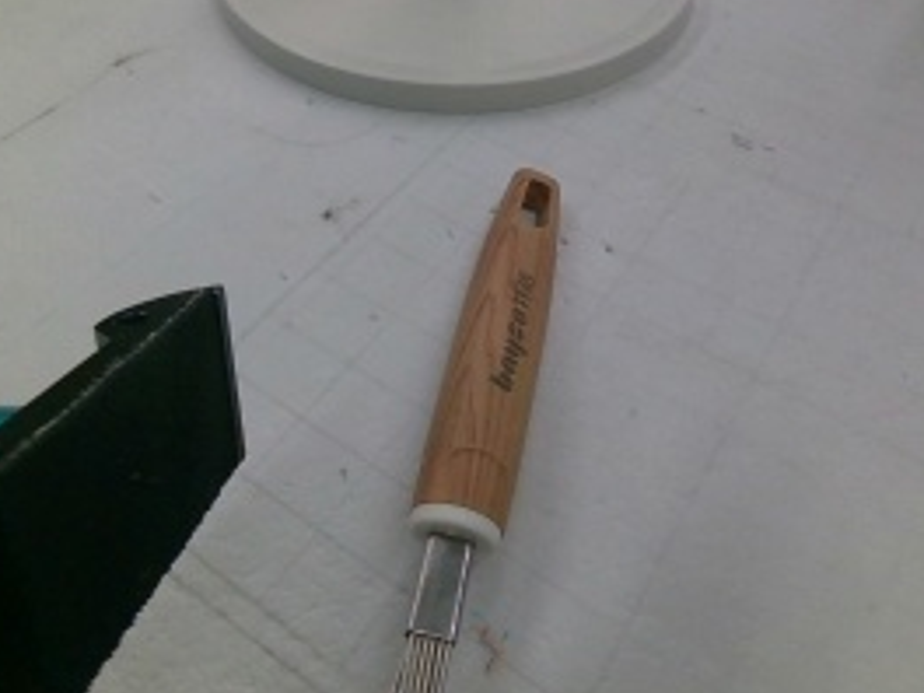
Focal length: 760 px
i need the depth for the wooden handle
[centimeters] A rough figure will do.
=> 17 cm
Is the width of the wooden handle above 1 cm? (Y/N)
=> Y
